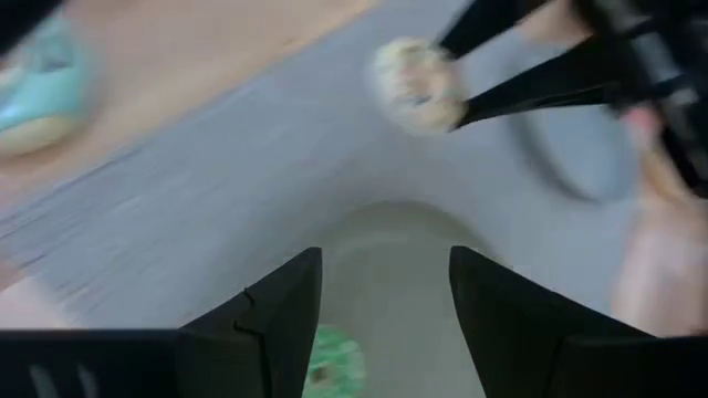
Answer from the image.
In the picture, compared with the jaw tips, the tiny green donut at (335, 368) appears lower.
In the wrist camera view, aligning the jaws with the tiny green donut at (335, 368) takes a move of 2 cm to the left and 9 cm down.
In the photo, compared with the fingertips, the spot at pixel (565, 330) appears lower.
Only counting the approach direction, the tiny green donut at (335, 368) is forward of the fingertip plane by 5 cm.
